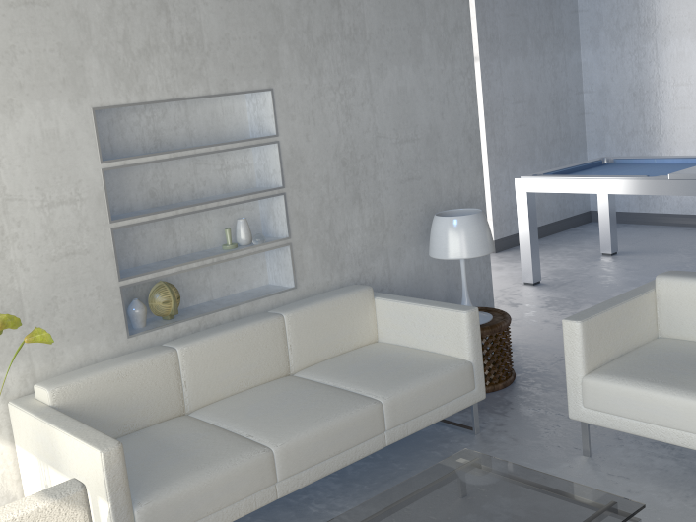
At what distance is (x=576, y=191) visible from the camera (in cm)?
618

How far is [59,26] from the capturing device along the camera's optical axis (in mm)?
3426

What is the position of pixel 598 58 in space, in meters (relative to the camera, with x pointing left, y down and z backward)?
(-2.43, -1.97, -8.48)

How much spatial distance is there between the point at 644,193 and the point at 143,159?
3510 millimetres

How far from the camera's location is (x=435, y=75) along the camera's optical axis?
4.89m

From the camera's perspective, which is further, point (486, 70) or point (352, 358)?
point (486, 70)

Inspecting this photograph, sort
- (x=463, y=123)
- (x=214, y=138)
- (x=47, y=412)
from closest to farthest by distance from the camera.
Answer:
1. (x=47, y=412)
2. (x=214, y=138)
3. (x=463, y=123)

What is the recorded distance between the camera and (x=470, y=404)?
4.01 metres

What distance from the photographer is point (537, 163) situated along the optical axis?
8.27 m

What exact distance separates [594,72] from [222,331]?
236 inches

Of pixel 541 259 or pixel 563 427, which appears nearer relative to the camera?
pixel 563 427

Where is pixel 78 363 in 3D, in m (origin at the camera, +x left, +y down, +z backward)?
(1.11, 0.42, -3.60)

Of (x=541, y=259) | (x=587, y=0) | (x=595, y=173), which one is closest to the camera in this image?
(x=595, y=173)

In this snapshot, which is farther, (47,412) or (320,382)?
(320,382)

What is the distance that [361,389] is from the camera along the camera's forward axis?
374 cm

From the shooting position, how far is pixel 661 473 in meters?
3.52

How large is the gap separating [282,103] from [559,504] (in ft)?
7.34

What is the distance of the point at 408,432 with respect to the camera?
3.74 meters

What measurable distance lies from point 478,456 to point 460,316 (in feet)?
2.49

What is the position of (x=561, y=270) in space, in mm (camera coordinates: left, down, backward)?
(-1706, 73, -7034)

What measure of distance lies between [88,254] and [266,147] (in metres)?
1.09

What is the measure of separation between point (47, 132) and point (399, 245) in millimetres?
2058

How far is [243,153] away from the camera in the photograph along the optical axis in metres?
4.32
